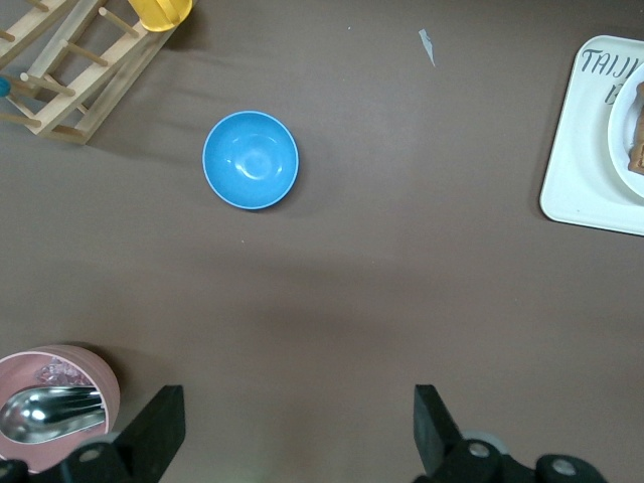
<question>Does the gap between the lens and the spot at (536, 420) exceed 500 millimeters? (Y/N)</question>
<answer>Y</answer>
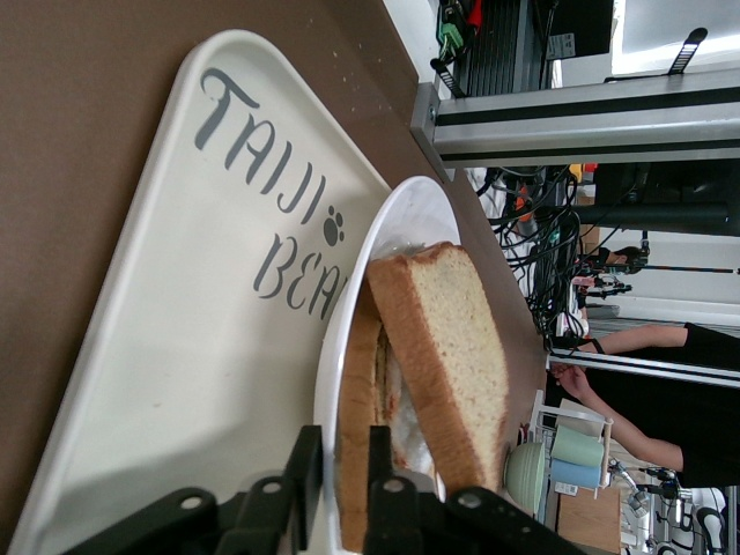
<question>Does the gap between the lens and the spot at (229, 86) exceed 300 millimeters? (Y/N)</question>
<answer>N</answer>
